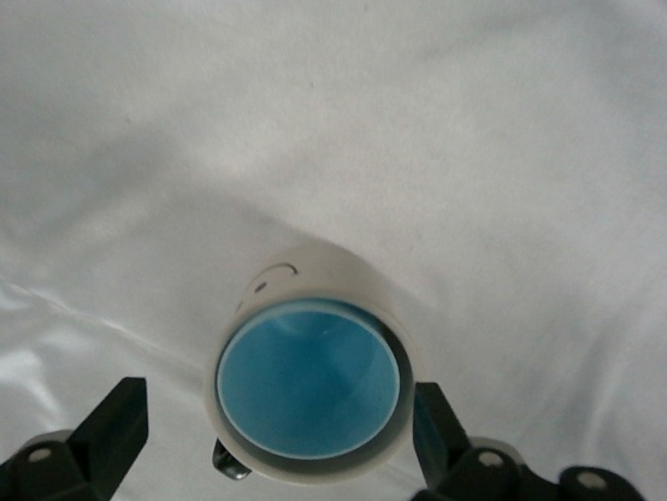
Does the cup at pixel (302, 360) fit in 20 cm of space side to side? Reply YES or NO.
YES.
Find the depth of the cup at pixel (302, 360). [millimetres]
Approximately 259 mm.
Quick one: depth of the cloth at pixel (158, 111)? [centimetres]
Approximately 25.3 cm.
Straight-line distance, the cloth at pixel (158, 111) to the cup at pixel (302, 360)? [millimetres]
Approximately 158 mm.
